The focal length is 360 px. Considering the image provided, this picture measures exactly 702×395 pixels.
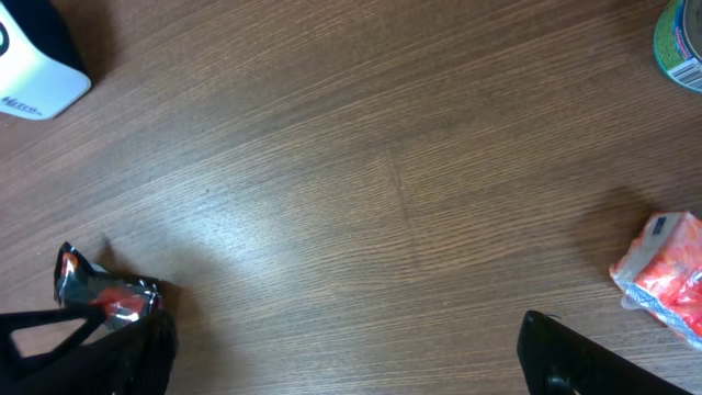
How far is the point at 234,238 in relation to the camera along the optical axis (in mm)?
319

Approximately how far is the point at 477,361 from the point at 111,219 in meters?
0.36

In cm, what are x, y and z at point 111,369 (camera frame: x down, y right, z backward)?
(3.4, -4.7, -6.9)

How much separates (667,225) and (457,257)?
12.3 cm

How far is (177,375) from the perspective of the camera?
1.122 ft

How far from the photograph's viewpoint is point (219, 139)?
0.32 meters

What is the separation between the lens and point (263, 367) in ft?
1.03

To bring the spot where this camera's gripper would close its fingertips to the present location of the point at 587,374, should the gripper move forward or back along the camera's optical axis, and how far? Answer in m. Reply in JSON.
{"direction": "back", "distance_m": 0.026}

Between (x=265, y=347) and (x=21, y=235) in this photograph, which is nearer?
(x=265, y=347)

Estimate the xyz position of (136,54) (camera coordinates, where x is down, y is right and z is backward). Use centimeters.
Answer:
(-13.9, -20.6, -34.3)

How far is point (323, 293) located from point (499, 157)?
0.570 feet

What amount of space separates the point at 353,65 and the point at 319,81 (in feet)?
0.10

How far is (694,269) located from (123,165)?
1.477 ft

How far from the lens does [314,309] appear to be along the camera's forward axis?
29.8cm

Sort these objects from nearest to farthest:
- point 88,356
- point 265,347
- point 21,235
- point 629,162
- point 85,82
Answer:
point 88,356, point 629,162, point 265,347, point 85,82, point 21,235

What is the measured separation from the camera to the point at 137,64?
34.3 cm

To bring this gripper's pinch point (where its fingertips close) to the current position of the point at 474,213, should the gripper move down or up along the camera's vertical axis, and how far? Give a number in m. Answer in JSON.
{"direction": "up", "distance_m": 0.023}

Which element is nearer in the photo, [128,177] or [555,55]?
[555,55]

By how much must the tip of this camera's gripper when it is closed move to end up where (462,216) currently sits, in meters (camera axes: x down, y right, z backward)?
(-0.020, 0.085, -0.167)

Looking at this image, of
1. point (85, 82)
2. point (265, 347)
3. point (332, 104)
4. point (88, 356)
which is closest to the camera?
point (88, 356)

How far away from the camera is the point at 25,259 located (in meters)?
0.40

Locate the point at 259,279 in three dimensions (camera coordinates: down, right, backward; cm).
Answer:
(7.2, -7.7, -31.2)

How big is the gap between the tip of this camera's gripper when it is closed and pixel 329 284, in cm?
20.3

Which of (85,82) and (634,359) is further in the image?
(85,82)

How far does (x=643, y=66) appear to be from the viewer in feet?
0.74

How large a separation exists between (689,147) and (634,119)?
3.5 cm

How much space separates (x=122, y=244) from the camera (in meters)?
0.36
